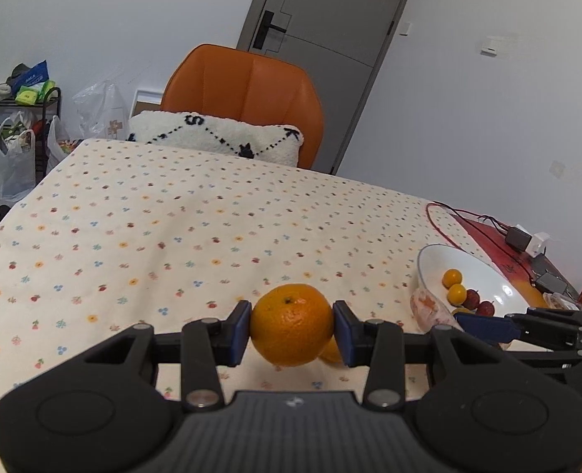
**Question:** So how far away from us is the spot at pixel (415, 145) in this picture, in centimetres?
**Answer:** approx. 140.8 cm

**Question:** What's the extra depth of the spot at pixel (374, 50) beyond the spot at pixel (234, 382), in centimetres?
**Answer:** approx. 146.2 cm

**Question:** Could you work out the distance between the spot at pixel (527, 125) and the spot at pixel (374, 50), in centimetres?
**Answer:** approx. 117.3 cm

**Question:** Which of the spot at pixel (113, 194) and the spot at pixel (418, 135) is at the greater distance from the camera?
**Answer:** the spot at pixel (418, 135)

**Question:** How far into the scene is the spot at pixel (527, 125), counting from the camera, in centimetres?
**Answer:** approx. 82.5 cm

